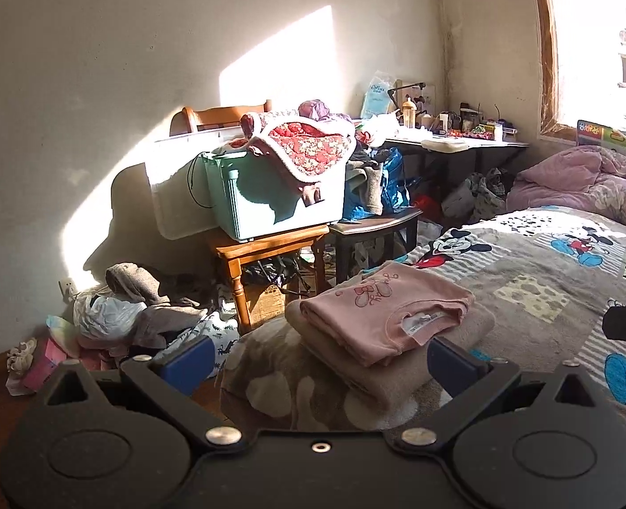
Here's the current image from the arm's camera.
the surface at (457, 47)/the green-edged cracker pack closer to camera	no green-edged cracker pack in view
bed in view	yes
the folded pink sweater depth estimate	42.5 centimetres
